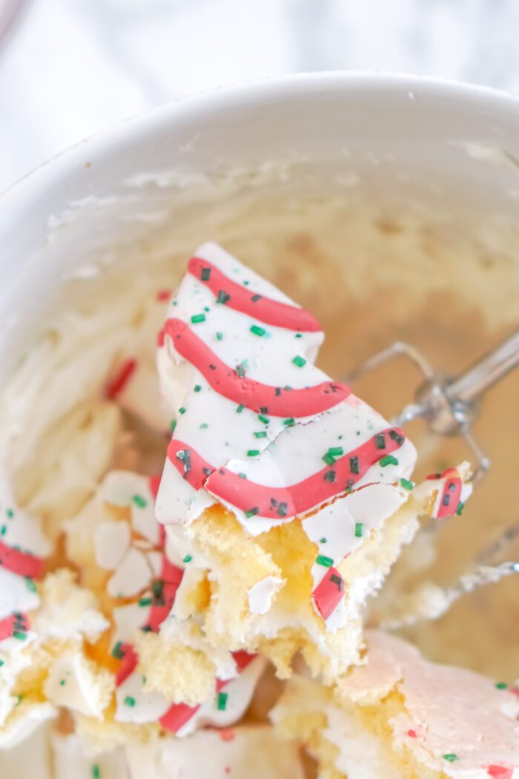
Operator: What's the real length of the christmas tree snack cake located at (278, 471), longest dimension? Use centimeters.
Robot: 6.8 cm
